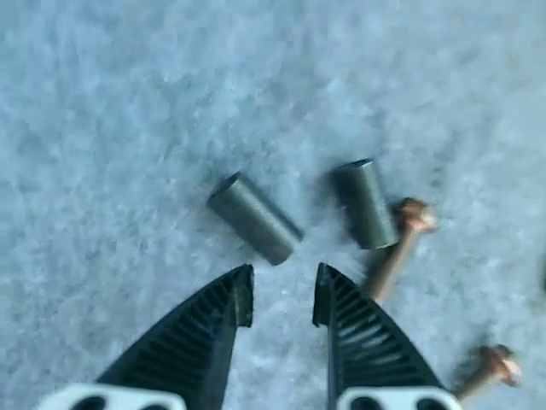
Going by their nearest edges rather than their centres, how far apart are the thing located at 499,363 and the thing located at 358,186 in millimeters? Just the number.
78
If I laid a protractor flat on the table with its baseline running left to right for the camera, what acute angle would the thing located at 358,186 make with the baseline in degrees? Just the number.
68
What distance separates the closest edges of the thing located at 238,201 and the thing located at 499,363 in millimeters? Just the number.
107
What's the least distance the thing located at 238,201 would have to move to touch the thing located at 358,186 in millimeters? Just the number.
22
